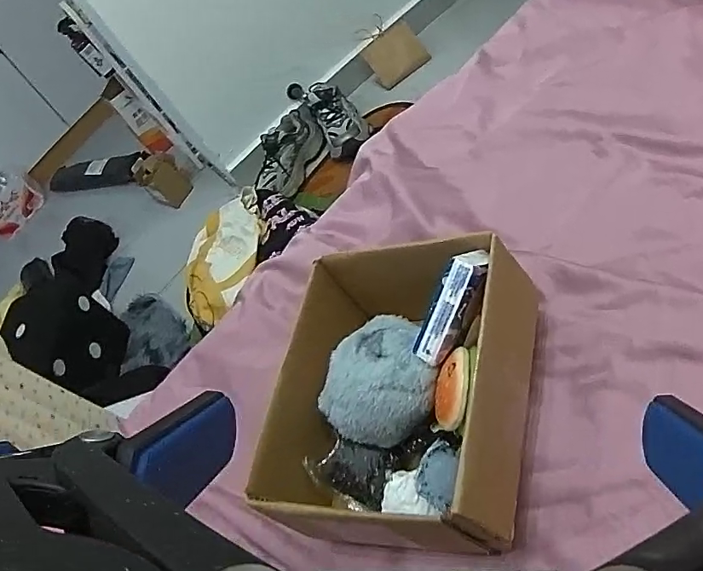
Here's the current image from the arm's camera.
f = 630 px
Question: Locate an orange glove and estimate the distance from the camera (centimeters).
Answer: no orange glove in view

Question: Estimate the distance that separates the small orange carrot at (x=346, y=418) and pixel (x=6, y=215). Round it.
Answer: not in the image

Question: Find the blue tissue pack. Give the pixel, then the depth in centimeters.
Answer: (x=450, y=310), 40 centimeters

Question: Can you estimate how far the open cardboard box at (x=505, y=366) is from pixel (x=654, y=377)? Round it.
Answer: 10 centimeters

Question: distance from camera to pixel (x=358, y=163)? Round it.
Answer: 71 centimeters

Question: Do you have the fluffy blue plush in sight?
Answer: yes

